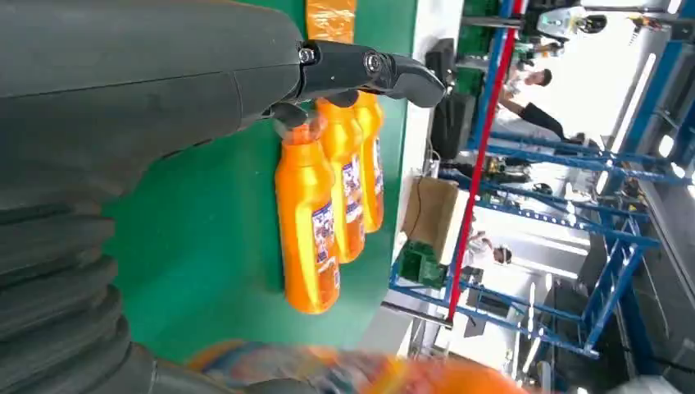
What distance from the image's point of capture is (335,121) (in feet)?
1.55

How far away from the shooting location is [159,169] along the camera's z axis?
0.29m

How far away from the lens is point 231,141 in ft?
1.19

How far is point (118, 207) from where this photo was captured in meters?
0.27

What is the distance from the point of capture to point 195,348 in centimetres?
37.8
